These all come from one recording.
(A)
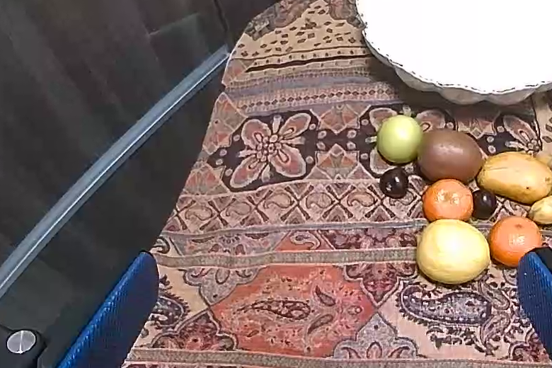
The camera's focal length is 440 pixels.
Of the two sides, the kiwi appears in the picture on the right.
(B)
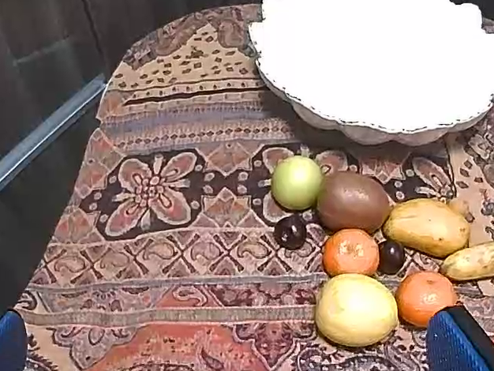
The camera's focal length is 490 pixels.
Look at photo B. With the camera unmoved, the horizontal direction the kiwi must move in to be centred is left.
